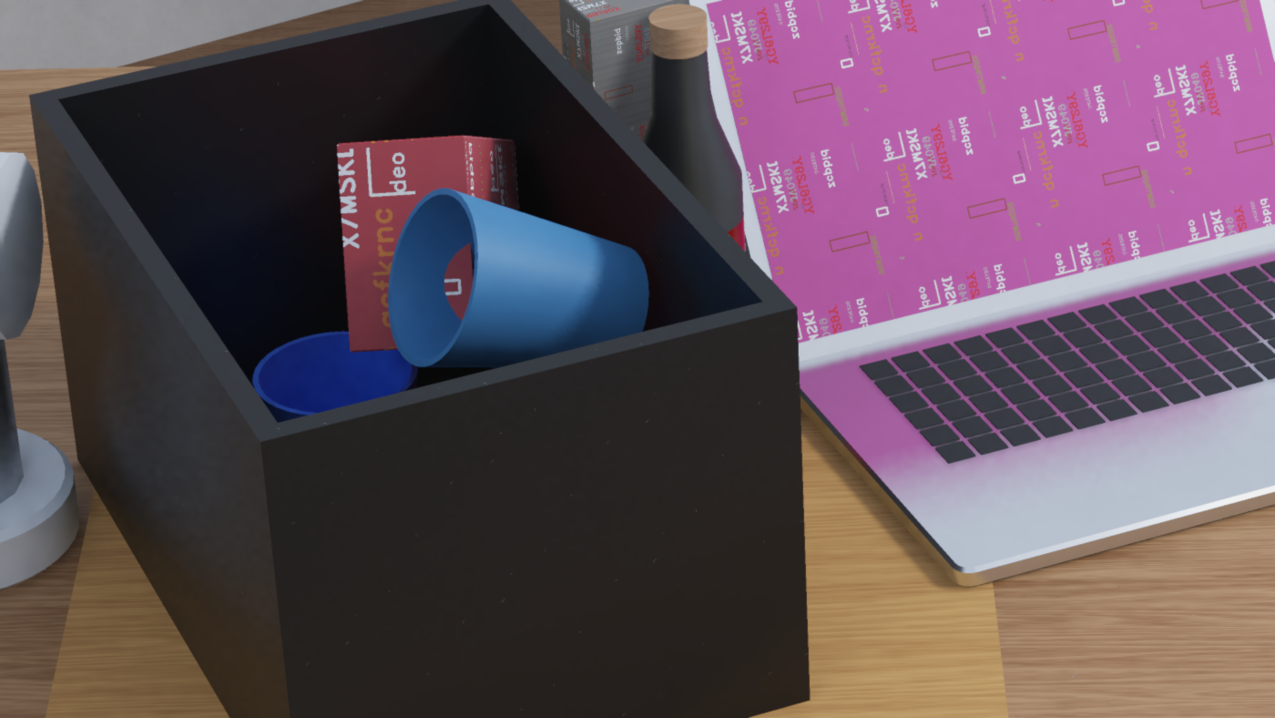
Is the camera closer to the cup at [513, 286] than to the laptop at [1019, 256]?
(A) Yes (B) No

(A)

Depth to pixel [331, 364], please.
(A) 2.5 ft (B) 4.3 ft (C) 1.5 ft (D) 7.4 ft

(D)

Checking: how far is pixel [922, 267] from my camera right now?
(A) 7.8 ft (B) 14.0 ft

(A)

Given 20 ft, is pixel [1081, 50] nearer the camera than that?
(A) No (B) Yes

(B)

Pixel [149, 205] — depth?
(A) 13.0 ft (B) 7.4 ft (C) 4.2 ft

(B)

Estimate, in the real 3D scene, the distance from the laptop at [1019, 256] to the cup at [513, 286].
(A) 1.4 ft (B) 2.7 ft

(A)

